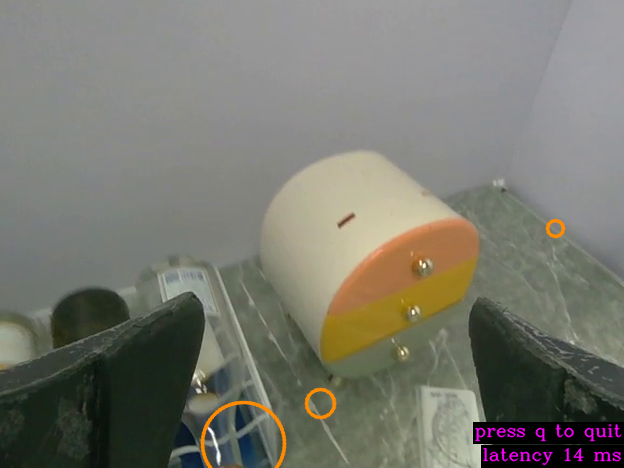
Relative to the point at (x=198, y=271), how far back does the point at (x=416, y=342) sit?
107 millimeters

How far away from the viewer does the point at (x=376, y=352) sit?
578 millimeters

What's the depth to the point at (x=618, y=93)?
763 millimeters

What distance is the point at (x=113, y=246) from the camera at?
672 millimeters

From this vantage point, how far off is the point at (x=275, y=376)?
629 millimeters

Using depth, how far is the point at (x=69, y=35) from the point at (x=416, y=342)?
535 millimeters

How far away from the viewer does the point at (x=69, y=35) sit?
503 millimeters

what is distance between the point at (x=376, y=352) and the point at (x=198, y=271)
239 millimeters

